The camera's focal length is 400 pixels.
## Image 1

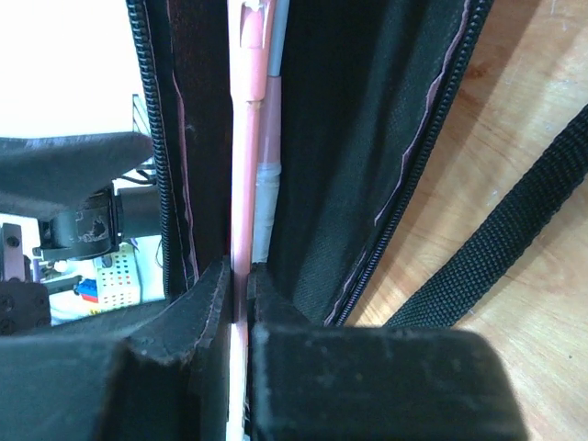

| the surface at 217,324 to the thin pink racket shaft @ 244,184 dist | 4.2cm |
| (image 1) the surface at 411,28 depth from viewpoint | 13.0cm |
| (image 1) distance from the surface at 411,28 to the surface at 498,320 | 9.7cm |
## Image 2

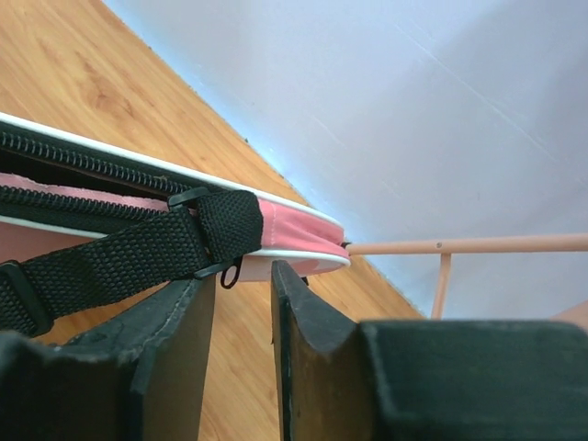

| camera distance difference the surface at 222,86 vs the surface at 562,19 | 18.4cm |
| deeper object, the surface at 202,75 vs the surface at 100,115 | the surface at 202,75 |
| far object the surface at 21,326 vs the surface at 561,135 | the surface at 561,135 |
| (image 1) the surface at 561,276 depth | 11.4cm |
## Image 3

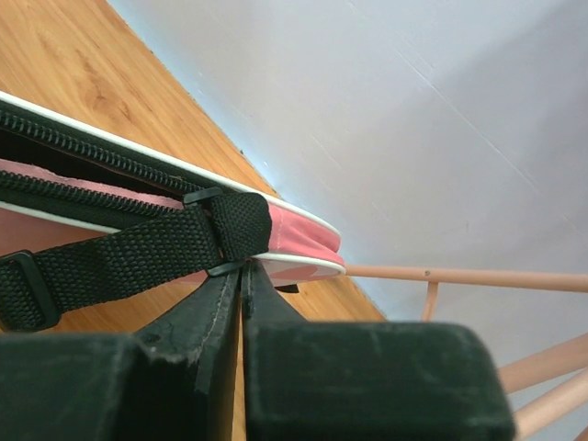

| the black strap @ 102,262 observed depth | 10.9cm |
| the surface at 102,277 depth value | 11.0cm |
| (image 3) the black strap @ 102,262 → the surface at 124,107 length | 42.5cm |
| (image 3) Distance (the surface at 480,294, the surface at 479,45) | 29.1cm |
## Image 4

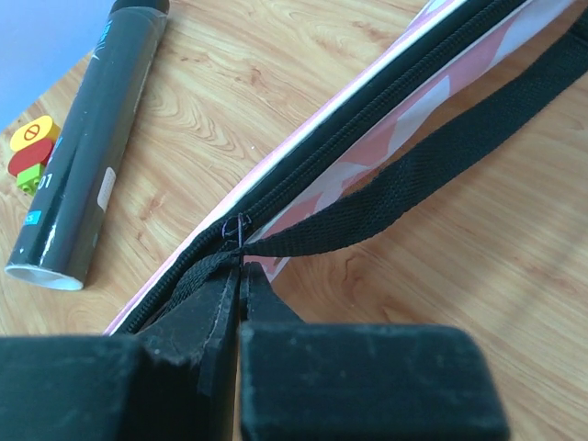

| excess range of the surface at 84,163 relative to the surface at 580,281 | 9.8cm |
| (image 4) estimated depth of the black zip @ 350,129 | 15.1cm |
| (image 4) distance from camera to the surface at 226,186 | 37.0cm |
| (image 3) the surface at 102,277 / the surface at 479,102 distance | 45.0cm |
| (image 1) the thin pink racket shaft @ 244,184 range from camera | 10.9cm |
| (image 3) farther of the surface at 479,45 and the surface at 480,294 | the surface at 480,294 |
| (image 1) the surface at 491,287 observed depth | 12.9cm |
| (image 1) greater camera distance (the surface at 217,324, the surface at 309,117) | the surface at 309,117 |
